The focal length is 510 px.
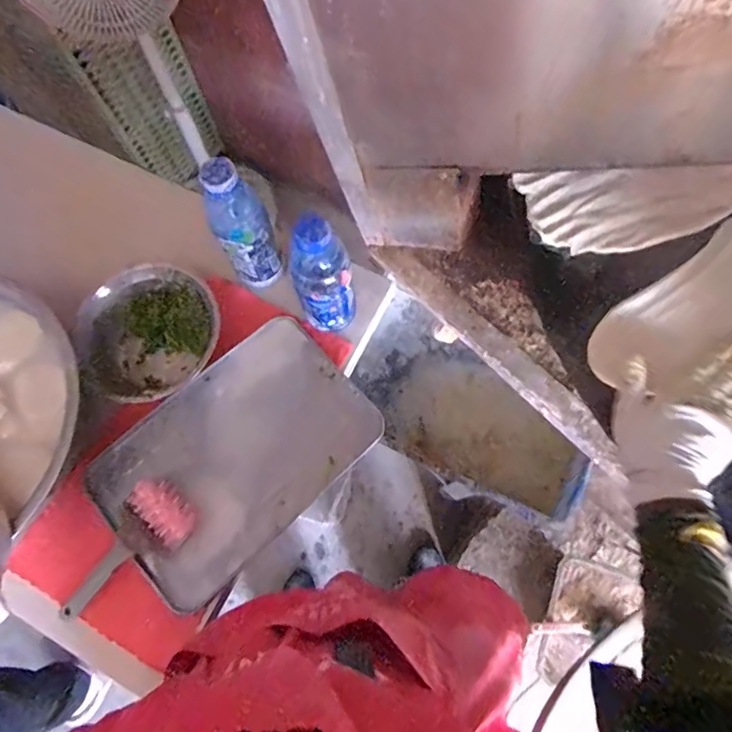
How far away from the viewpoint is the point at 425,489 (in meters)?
1.345

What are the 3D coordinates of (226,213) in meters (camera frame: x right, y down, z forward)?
(-0.158, -0.174, 0.583)

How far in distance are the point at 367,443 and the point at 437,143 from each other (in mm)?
353

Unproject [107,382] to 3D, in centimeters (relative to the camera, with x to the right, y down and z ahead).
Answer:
(-35.0, 2.2, 69.5)

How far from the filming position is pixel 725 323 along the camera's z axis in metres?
0.485

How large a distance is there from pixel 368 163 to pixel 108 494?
0.510m

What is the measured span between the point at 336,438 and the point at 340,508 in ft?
2.507

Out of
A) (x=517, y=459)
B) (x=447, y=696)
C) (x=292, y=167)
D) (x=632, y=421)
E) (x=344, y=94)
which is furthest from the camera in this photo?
(x=292, y=167)

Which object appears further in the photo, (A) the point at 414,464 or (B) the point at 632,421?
(A) the point at 414,464

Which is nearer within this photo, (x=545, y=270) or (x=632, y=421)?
(x=632, y=421)

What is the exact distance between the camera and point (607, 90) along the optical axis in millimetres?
354

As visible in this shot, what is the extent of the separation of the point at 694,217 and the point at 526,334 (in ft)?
0.654

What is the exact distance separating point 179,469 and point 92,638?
0.213 meters

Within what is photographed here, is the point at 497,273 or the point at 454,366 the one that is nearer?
the point at 497,273

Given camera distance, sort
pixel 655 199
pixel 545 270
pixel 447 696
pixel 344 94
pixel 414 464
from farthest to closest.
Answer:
pixel 414 464 → pixel 545 270 → pixel 655 199 → pixel 447 696 → pixel 344 94

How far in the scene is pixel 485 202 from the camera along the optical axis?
1.991ft

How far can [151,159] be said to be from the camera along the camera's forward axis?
4.677 ft

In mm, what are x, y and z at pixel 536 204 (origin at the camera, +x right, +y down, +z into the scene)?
(183, -173, 548)

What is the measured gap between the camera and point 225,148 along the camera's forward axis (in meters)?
1.522

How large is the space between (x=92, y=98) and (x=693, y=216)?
1288 millimetres

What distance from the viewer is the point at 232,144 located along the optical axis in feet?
4.977

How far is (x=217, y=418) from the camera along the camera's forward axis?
69.2 centimetres

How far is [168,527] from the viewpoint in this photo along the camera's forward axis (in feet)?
1.979
